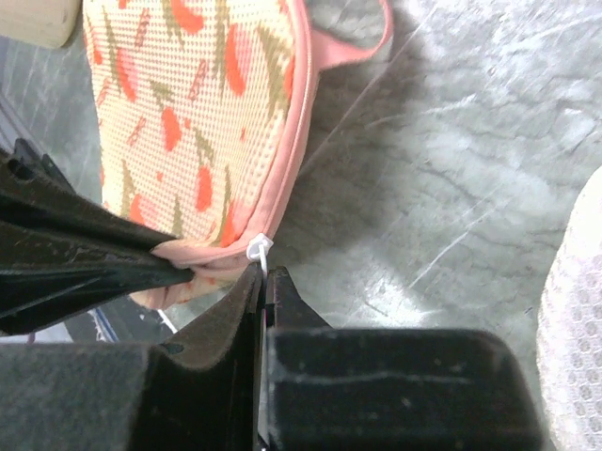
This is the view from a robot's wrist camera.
Query: The surface at x=14, y=117 or the surface at x=477, y=255, farther from camera?
Result: I'd go with the surface at x=14, y=117.
Query: Would the surface at x=189, y=314 be farther from the viewpoint than the surface at x=528, y=182? Answer yes or no.
Result: Yes.
Query: the depth at the surface at x=77, y=25? A rough figure will do.
Result: The camera is 399mm from the surface at x=77, y=25.
Query: What depth does the camera see the surface at x=577, y=21 at? A rough figure will do.
Result: 131mm or so.
